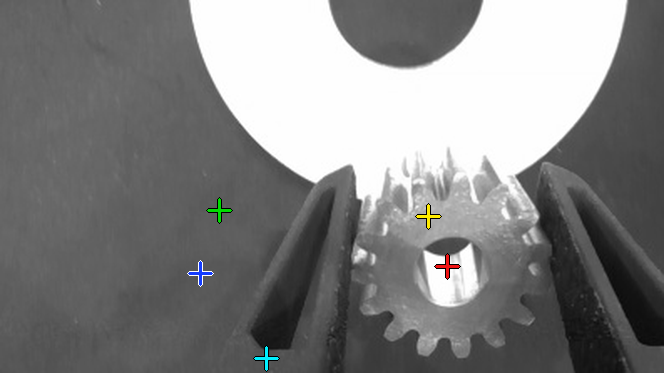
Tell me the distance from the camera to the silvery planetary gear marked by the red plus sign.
about 4.6 inches

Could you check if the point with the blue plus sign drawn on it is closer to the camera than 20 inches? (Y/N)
Y

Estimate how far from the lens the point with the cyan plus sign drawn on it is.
about 2.9 inches

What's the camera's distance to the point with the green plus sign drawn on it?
about 7.9 inches

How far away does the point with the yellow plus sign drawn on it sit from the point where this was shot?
about 4.1 inches

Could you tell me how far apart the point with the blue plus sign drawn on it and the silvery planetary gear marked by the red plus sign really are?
about 4.5 inches

